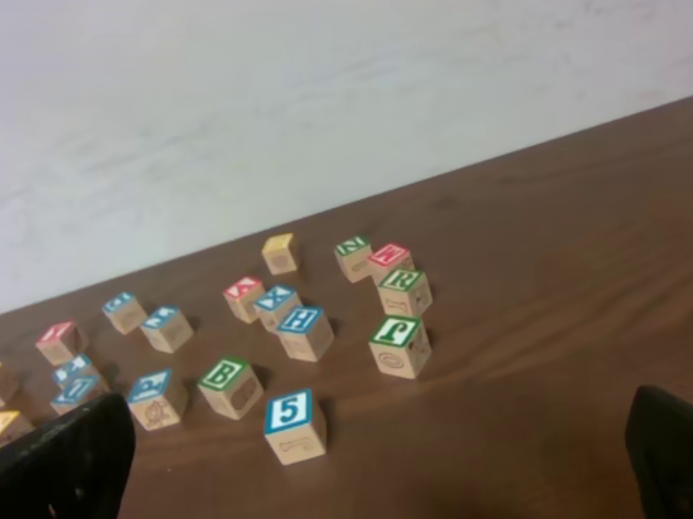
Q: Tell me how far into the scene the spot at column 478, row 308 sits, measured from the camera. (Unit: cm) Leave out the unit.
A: 37.2
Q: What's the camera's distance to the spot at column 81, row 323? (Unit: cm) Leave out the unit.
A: 57.6
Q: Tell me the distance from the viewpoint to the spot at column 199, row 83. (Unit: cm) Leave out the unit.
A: 54.7
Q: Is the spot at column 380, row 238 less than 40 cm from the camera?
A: no
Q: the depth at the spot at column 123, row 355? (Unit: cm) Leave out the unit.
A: 48.6
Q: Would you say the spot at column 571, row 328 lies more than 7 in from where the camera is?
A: yes
